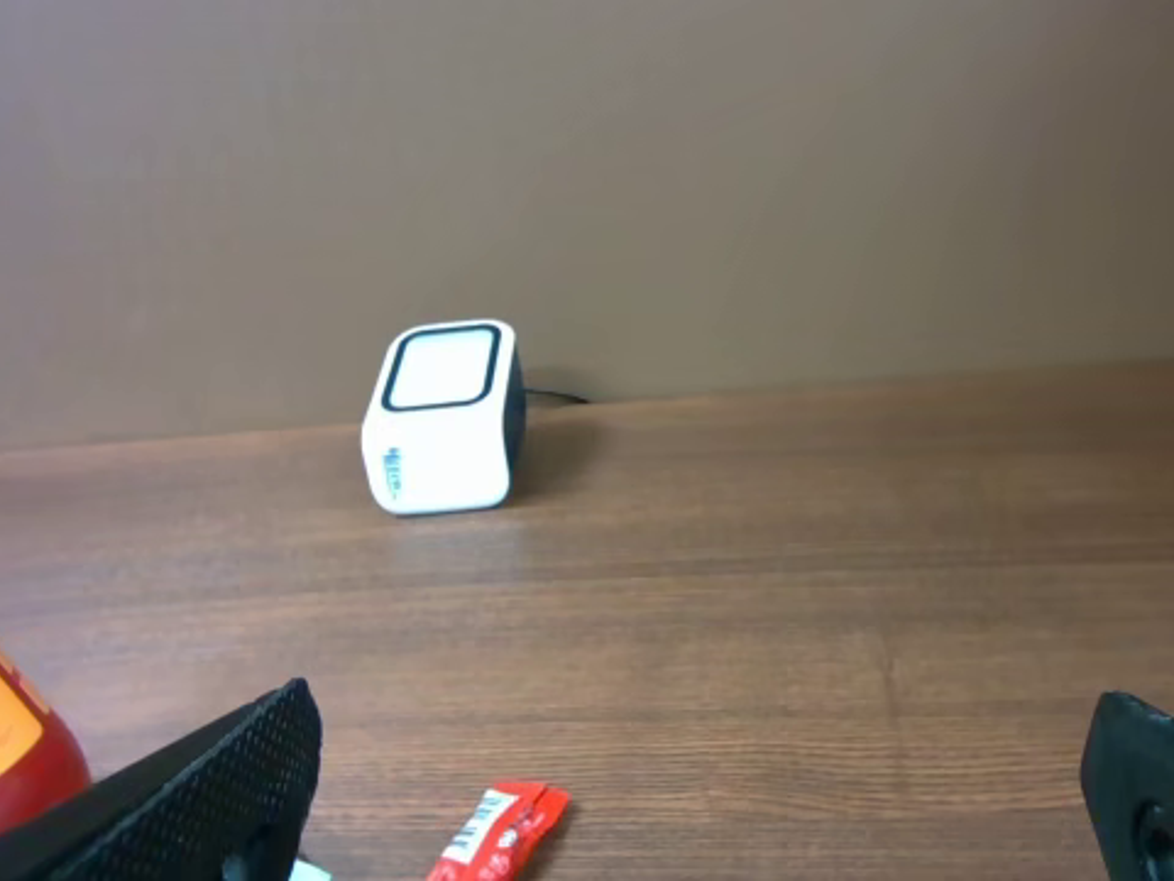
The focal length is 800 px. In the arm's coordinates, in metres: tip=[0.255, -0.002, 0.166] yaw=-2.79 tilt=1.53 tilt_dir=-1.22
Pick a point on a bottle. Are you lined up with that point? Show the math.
Bottle: pixel (6, 759)
Where the gripper would land if lowered straight down: below the picture
Error right in the picture ~ -0.253 m
Error up in the picture ~ 0.121 m
Picture right, in the arm's axes = (cos(yaw), sin(yaw)) = (cos(-2.79), sin(-2.79)) = (-0.939, -0.344)
Picture up, in the arm's axes = (-sin(yaw), cos(yaw)) = (0.344, -0.939)
Move = error right * picture right + error up * picture up = -0.253 * (-0.939, -0.344) + 0.121 * (0.344, -0.939) = (0.279, -0.027) m
New position = tip + move = (0.255, -0.002) + (0.279, -0.027) = (0.534, -0.029) m
Distance to move = sqrt(0.279**2 + (-0.027)**2) = 0.280 m
Lined up (within 0.02 m)? 0.280 >= 0.02, so no
